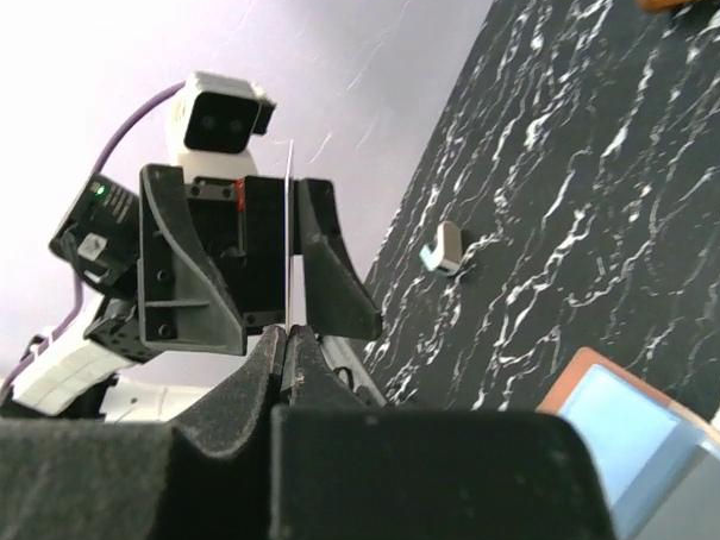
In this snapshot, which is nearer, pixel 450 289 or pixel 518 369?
pixel 518 369

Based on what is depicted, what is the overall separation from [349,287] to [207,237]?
0.306 feet

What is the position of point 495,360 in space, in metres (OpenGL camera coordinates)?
(0.128, -0.087, -0.503)

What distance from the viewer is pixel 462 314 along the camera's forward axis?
57.9 cm

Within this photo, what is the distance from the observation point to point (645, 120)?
0.449 meters

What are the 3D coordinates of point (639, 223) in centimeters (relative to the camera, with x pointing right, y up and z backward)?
(21.5, 3.6, -41.7)

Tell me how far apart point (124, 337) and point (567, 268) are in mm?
379

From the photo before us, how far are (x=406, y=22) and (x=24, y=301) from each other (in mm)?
727

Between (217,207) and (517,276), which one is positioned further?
(517,276)

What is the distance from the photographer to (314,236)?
317 millimetres

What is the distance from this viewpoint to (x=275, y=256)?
0.323 meters

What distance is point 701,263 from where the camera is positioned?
36.1 centimetres

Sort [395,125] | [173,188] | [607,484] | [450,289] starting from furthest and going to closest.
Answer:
[395,125], [450,289], [607,484], [173,188]

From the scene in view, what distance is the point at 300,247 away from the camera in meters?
0.330

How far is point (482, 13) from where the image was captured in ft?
2.684

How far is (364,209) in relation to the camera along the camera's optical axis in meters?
0.867

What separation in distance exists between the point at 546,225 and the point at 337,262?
28.7 cm

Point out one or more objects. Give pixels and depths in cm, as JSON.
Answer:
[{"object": "thin credit card", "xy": [288, 221], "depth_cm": 32.9}]
